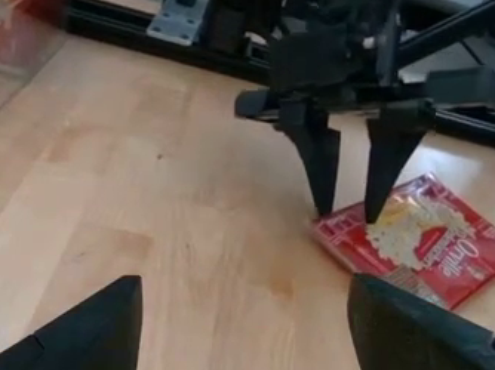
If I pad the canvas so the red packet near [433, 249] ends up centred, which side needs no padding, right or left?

left

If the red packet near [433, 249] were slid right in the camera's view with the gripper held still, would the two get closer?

no

